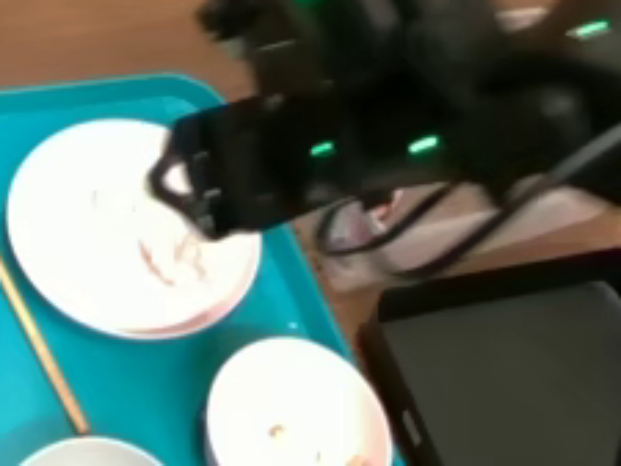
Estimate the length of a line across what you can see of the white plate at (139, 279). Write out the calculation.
Real size ≈ 17.7 cm
Edge pixels: (44, 144), (204, 327)
Size in the image = √((204 − 44)² + (327 − 144)²) = 243 px
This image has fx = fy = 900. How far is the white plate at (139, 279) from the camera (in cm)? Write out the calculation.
Depth = focal length × real size ÷ size in the image = 900 × 17.7 ÷ 243 = 65.6 cm
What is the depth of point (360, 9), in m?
0.365
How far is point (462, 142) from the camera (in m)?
0.360
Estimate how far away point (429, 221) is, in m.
0.668
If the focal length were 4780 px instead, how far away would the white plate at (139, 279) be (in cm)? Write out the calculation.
Depth = focal length × real size ÷ size in the image = 4780 × 17.7 ÷ 243 = 348.2 cm
